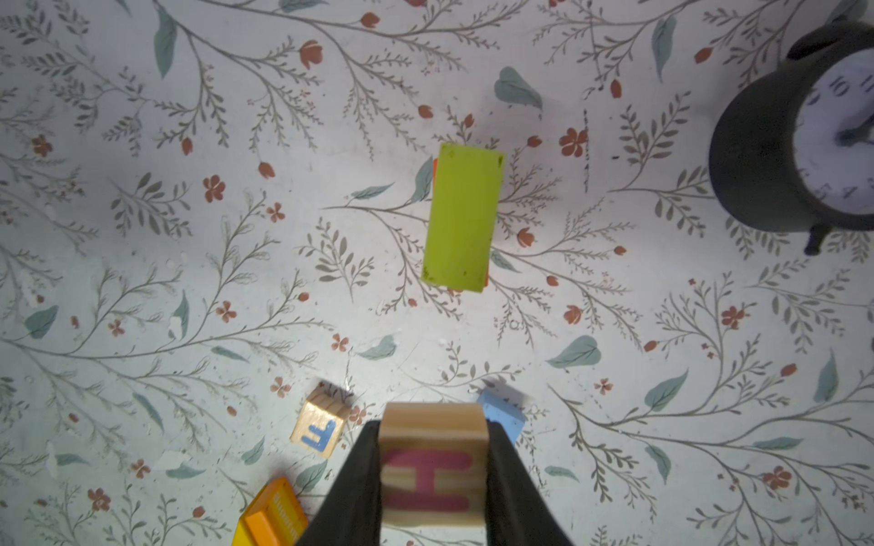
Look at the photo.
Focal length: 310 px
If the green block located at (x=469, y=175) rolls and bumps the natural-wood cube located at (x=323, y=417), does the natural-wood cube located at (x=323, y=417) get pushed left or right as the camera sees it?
Left.

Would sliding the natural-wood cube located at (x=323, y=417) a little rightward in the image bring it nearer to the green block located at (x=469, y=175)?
Yes.

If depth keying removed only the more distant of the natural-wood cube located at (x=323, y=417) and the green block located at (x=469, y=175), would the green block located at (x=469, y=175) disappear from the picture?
No.

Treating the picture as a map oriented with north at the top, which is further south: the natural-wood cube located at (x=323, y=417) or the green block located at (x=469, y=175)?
The natural-wood cube.

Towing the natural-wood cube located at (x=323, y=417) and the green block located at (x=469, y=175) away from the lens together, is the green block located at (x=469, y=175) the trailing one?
Yes.

